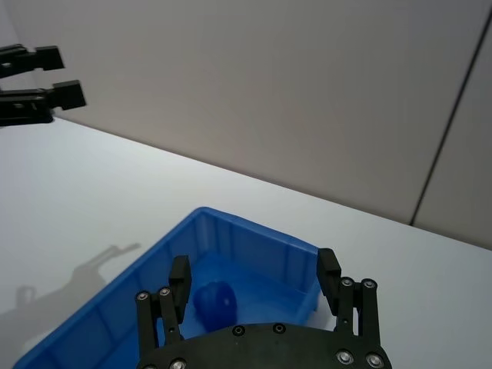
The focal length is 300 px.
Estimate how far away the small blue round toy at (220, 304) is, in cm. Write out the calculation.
Real span ≈ 4.1 cm
Opposite edges: (196, 311), (235, 300)
Apparent span = √((235 − 196)² + (311 − 300)²) = 41 px
Depth = focal length × real span ÷ apparent span = 300 × 4.1 ÷ 41 = 30.0 cm
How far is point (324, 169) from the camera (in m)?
0.489
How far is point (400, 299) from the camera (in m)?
0.349
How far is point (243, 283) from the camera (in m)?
0.367
